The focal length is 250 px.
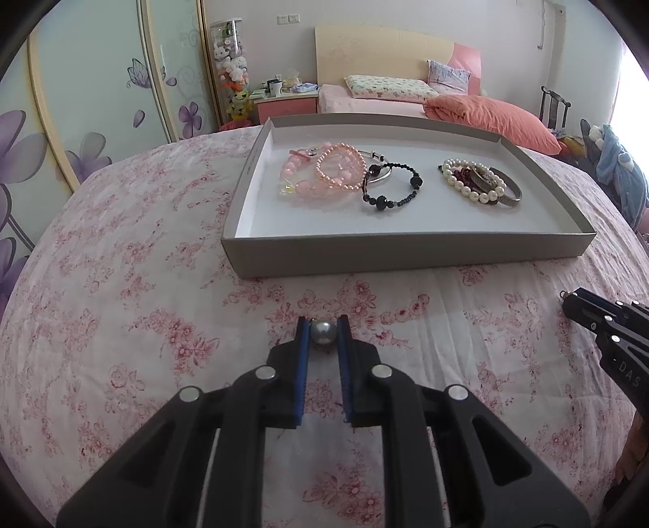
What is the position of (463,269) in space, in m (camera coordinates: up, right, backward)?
(-0.003, 0.093, -0.148)

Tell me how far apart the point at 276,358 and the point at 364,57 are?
2.141 meters

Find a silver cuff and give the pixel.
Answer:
(509, 191)

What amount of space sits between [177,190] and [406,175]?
0.231 meters

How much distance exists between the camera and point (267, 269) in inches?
5.48

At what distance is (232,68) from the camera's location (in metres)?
1.325

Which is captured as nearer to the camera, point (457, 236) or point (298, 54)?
point (457, 236)

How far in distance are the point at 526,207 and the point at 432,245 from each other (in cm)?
17.5

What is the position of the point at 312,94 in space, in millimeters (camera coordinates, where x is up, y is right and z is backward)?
(1202, -76, -1464)

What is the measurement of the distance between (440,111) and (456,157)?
1.179 metres

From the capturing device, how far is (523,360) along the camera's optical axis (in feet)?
0.342

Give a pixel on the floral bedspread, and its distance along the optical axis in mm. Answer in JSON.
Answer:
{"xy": [122, 284], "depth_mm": 146}

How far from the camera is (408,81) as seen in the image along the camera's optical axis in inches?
56.84

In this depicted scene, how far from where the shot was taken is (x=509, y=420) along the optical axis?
0.275 feet

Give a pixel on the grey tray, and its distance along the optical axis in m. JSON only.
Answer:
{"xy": [406, 248], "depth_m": 0.129}

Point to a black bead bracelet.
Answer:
(392, 187)

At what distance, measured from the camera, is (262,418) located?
6.1 centimetres

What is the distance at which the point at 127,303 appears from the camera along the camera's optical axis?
5.33 inches

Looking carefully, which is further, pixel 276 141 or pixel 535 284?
pixel 276 141

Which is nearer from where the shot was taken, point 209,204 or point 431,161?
point 209,204

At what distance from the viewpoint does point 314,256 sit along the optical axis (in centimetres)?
13.1

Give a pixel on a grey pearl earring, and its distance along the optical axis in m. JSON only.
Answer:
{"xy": [323, 334], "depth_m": 0.116}

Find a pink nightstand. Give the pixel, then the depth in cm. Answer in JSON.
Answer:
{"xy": [284, 106], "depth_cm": 151.2}
